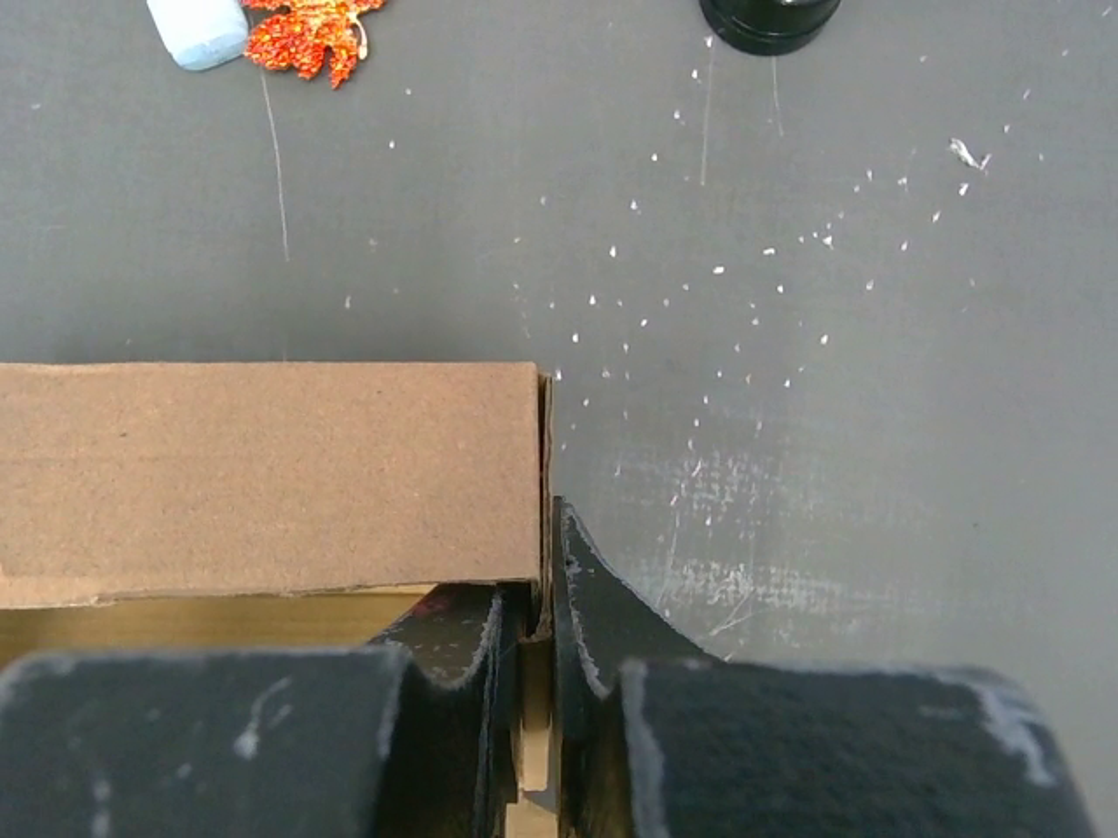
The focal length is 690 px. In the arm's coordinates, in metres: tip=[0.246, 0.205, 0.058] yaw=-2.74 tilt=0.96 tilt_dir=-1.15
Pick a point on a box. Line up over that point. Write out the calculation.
Box: at (180, 487)
Where the gripper would land: (547, 510)
Gap right in the picture: about -0.053 m
Gap up in the picture: about 0.006 m
Picture right, in the arm's axes = (cos(yaw), sin(yaw)) = (cos(-2.74), sin(-2.74)) = (-0.920, -0.391)
Picture up, in the arm's axes = (-sin(yaw), cos(yaw)) = (0.391, -0.920)
Move = gap right * picture right + gap up * picture up = -0.053 * (-0.920, -0.391) + 0.006 * (0.391, -0.920) = (0.051, 0.015) m
Target = tip + move = (0.246, 0.205) + (0.051, 0.015) = (0.297, 0.220) m
Length of the move = sqrt(0.051^2 + 0.015^2) = 0.053 m
Lined up to begin with (within 0.02 m)? 0.053 >= 0.02, so no
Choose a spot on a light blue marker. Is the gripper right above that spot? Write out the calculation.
Light blue marker: at (203, 34)
Where the gripper would land: (547, 510)
Gap right in the picture: about -0.098 m
Gap up in the picture: about 0.131 m
Picture right, in the arm's axes = (cos(yaw), sin(yaw)) = (cos(-2.74), sin(-2.74)) = (-0.920, -0.391)
Picture up, in the arm's axes = (-sin(yaw), cos(yaw)) = (0.391, -0.920)
Move = gap right * picture right + gap up * picture up = -0.098 * (-0.920, -0.391) + 0.131 * (0.391, -0.920) = (0.141, -0.082) m
Target = tip + move = (0.246, 0.205) + (0.141, -0.082) = (0.387, 0.123) m
Length of the move = sqrt(0.141^2 + (-0.082)^2) = 0.163 m
Lined up (within 0.02 m)? 0.163 >= 0.02, so no
